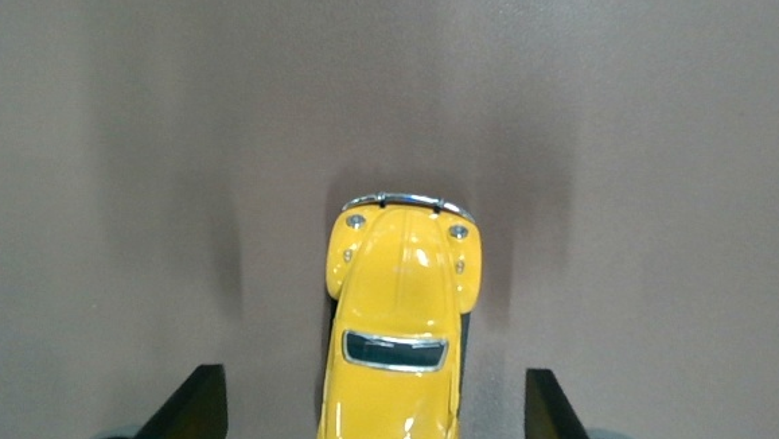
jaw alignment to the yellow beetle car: right 0.5 centimetres / up 1.3 centimetres
